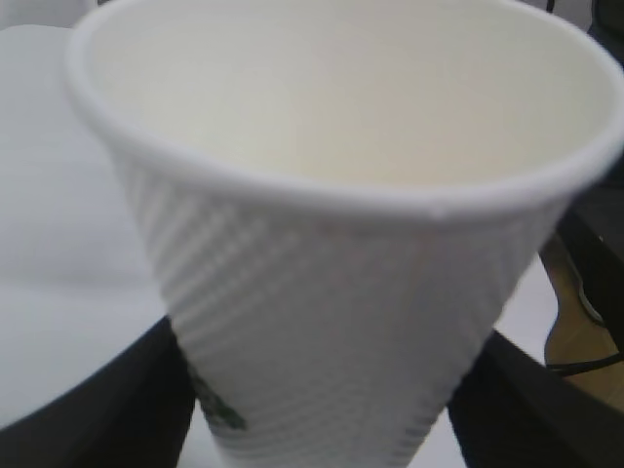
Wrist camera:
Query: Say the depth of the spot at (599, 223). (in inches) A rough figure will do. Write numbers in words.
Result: Fourteen inches.
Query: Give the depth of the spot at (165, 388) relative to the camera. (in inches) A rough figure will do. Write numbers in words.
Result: Four inches.
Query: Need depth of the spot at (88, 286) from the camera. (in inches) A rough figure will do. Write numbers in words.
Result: Twelve inches.
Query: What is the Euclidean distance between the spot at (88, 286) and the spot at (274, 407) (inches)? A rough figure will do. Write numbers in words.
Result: Ten inches.
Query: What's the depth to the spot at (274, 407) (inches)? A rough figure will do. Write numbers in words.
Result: Three inches.
